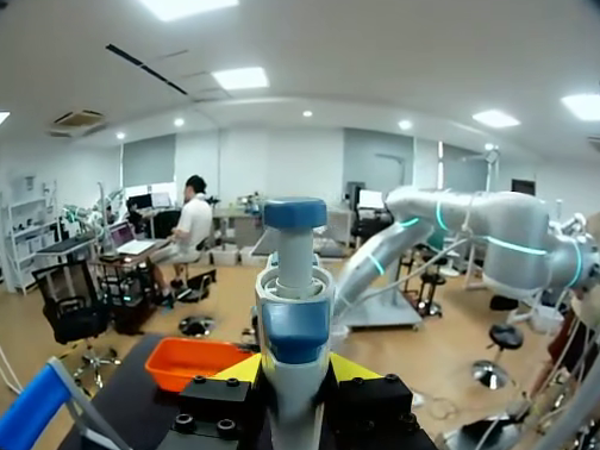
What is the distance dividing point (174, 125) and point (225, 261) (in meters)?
3.016

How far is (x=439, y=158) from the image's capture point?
17.193 ft

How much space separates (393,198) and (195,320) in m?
2.204

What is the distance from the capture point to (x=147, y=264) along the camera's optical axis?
2347mm

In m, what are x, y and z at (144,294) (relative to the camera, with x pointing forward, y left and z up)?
(2.387, 1.756, -0.731)

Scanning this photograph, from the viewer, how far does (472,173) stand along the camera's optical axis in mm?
5186

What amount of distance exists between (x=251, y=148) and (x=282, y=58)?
296.2 cm

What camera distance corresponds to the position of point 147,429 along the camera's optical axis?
36.5cm

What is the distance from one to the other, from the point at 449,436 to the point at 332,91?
3.890 metres

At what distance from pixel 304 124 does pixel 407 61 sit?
320.7 cm

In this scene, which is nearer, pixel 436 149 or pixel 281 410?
pixel 281 410

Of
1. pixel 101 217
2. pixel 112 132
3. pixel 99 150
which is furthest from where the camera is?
pixel 99 150

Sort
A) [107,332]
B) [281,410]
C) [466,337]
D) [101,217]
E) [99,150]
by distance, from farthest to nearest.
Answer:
[99,150]
[101,217]
[466,337]
[107,332]
[281,410]

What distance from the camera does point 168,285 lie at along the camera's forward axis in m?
2.717

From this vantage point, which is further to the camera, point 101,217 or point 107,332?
point 101,217

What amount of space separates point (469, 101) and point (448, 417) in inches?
142.44

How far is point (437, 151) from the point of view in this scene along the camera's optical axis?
17.133 feet

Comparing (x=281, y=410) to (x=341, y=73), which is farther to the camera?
(x=341, y=73)

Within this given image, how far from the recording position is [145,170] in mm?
5265

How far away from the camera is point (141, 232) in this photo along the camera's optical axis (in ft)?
13.534

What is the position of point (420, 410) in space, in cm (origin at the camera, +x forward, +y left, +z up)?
(115.5, -79.6, -114.3)

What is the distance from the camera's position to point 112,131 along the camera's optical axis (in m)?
3.615

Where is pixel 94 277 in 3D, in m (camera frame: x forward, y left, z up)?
(2.492, 2.729, -0.589)
